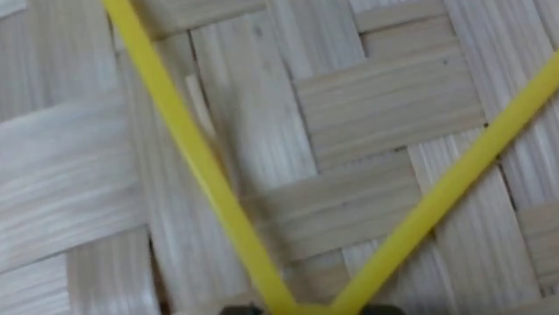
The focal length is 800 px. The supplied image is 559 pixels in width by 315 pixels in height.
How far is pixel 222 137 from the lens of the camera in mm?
129

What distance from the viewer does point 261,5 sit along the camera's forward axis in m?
0.14

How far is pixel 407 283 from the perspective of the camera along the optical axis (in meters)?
0.12

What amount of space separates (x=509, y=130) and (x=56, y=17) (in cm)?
8.1

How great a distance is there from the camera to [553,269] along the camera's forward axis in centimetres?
11.6

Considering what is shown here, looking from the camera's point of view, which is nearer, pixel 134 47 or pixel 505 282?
pixel 505 282

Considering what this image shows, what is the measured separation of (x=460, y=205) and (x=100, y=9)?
7.1cm

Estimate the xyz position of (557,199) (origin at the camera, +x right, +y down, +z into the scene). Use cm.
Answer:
(4.1, 0.6, 11.9)

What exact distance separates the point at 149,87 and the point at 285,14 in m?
0.03

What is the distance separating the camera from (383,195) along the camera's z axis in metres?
0.12

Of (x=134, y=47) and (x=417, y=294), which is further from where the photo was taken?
(x=134, y=47)

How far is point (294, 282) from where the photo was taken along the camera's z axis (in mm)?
118

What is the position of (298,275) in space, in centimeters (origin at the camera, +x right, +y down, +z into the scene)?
(0.3, 1.7, 11.8)

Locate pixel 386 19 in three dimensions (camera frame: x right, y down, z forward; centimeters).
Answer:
(1.8, -2.2, 13.0)

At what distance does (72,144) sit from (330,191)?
45mm

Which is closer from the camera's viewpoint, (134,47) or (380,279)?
(380,279)

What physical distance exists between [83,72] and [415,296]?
0.07 m

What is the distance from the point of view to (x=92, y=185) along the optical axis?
13.1 centimetres

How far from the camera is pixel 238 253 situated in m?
0.12

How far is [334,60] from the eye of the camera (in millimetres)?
128
